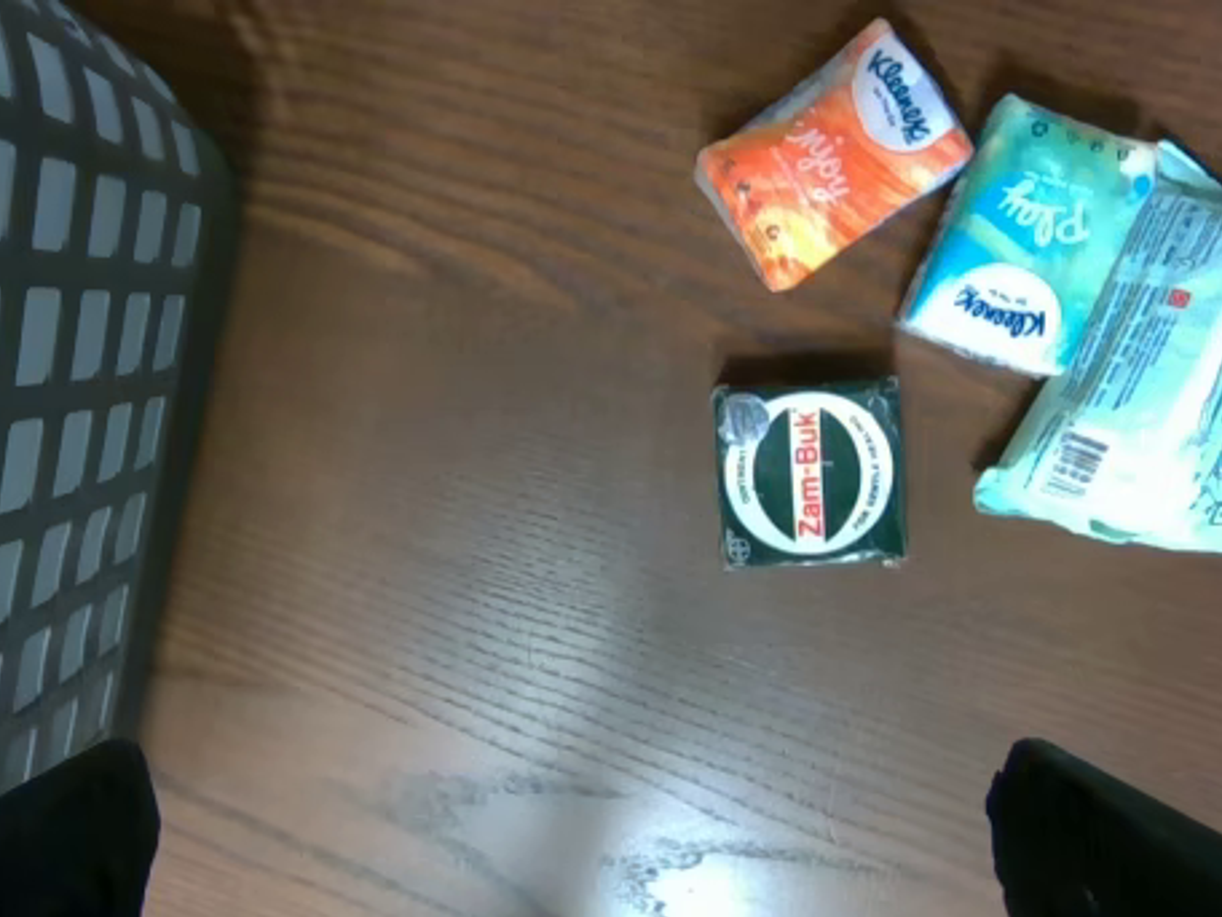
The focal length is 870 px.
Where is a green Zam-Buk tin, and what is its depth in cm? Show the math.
Location: (810, 441)
Endpoints: (720, 478), (902, 470)
Size in the image = sqrt((902 - 720)**2 + (478 - 470)**2) = 182 px
Real size ~ 6.0 cm
Distance = focal length * real size / size in the image = 870 * 6.0 / 182 = 28.7 cm
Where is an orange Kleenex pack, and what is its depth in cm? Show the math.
Location: (858, 146)
Endpoints: (729, 225), (937, 83)
Size in the image = sqrt((937 - 729)**2 + (225 - 83)**2) = 252 px
Real size ~ 7.5 cm
Distance = focal length * real size / size in the image = 870 * 7.5 / 252 = 25.9 cm
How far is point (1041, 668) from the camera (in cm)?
31.5
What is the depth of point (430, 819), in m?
0.366
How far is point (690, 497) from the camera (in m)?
0.328
